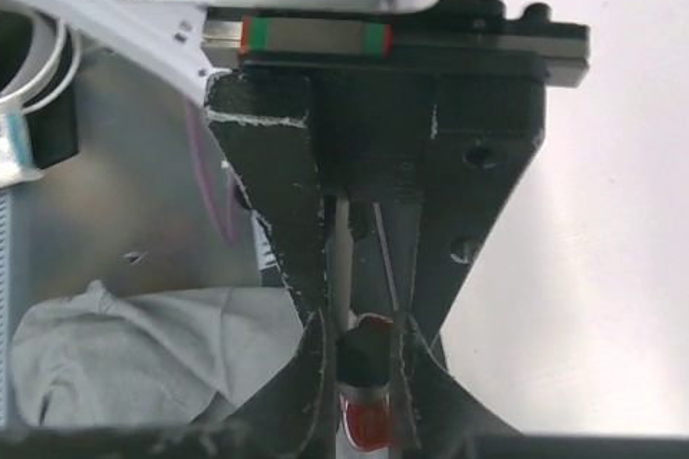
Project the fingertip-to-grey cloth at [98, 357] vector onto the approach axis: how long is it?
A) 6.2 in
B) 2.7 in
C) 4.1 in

A) 6.2 in

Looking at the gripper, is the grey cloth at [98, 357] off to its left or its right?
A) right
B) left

B) left

